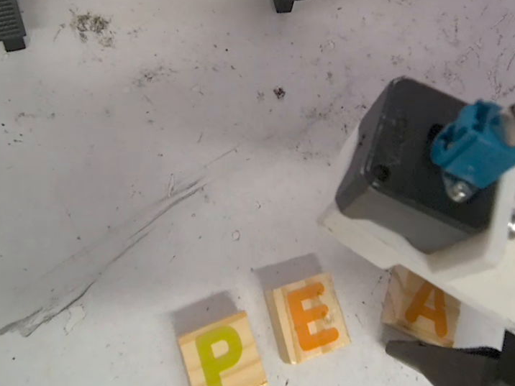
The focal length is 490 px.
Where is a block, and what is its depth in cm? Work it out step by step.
Location: (222, 363)
Edges: (188, 373), (258, 352)
Apparent span = sqrt((258 - 188)**2 + (373 - 352)**2) = 73 px
Physical span ~ 3.0 cm
Distance = focal length * physical span / apparent span = 490 * 3.0 / 73 = 20.1 cm
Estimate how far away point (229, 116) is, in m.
0.24
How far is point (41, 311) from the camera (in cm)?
20.2
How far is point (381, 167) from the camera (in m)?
0.12
